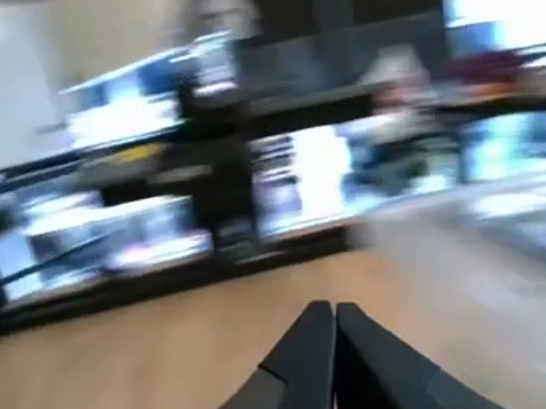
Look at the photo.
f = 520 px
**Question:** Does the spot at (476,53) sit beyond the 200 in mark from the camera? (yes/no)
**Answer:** No

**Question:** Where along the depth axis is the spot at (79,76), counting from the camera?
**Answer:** 325.1 cm

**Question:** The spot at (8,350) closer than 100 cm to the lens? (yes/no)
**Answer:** Yes

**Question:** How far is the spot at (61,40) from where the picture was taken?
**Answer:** 320.4 cm

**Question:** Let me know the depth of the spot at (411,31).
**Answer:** 307.3 cm

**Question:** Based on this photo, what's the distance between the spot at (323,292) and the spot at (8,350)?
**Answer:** 41.2 cm

